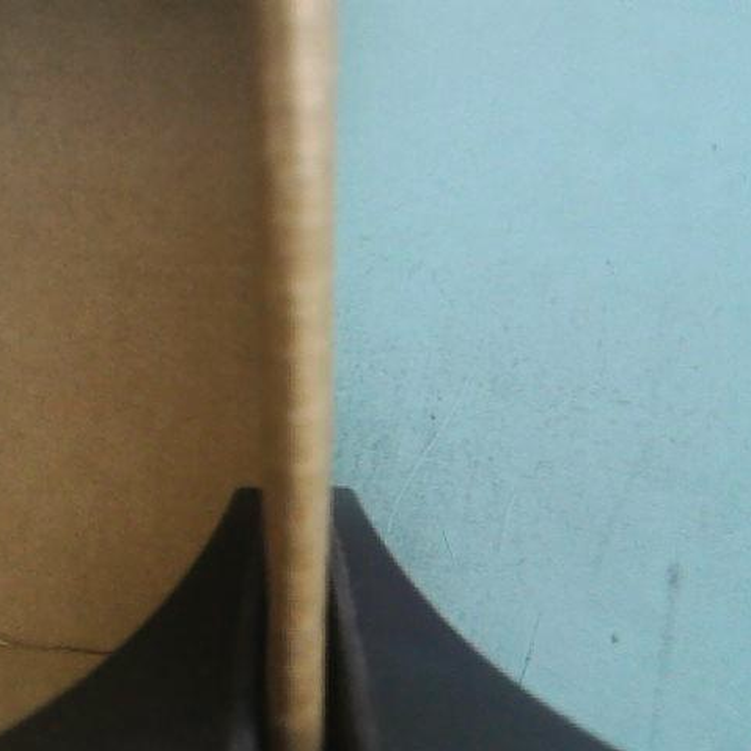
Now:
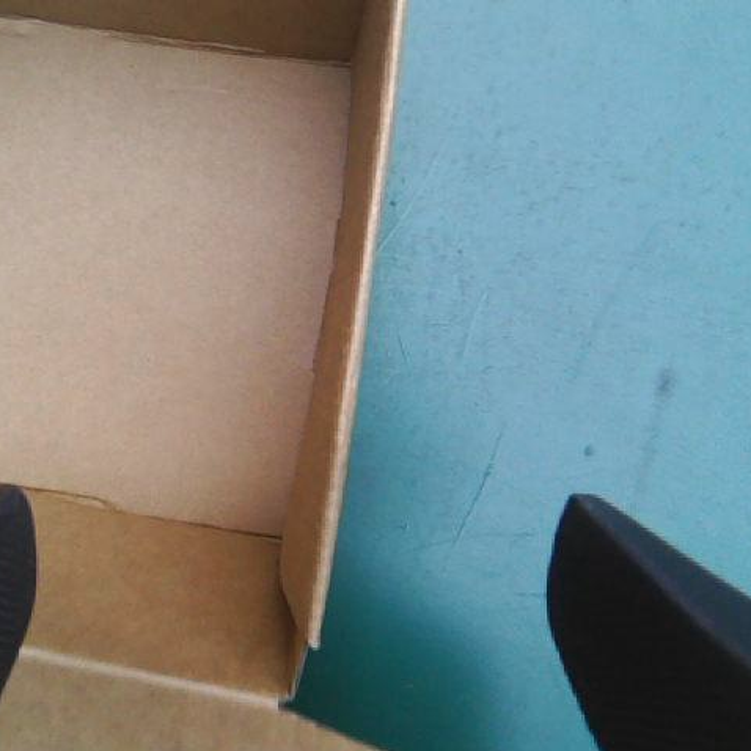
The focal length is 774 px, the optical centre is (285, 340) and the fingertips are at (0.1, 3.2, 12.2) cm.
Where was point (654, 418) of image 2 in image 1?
[668, 608]
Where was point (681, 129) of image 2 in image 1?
[664, 362]
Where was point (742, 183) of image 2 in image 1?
[717, 407]
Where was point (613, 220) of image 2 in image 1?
[616, 435]
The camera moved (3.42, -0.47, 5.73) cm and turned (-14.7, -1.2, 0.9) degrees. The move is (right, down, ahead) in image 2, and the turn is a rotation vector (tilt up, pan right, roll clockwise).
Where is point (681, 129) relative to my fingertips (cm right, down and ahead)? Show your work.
Same point in image 1: (664, 362)
Lens distortion: small
With the camera's turn undone = (664, 362) rotated by (14.7, 1.2, -0.9) degrees = (694, 153)
Shift in y = 153 - 129 = 24 px
Pixels from centre = 153 - 340 = -187 px
Depth = (focal length · move down - pixels from centre · move ahead) / shift = (774 · (-0.47) - (-187) · 5.73) / 24 = (-363.78 - (-1071.51)) / 24 = 707.73 / 24 = 29.5 cm
Right of the camera ≈ 15.0 cm
Down from the camera ≈ -7.9 cm
From the fingertips = (right, down, depth) - fingertips = (15.0, -7.9, 29.5) - (0.1, 3.2, 12.2) = (14.9, -11.1, 17.3) cm
Would closing now pinch that exact spot? no
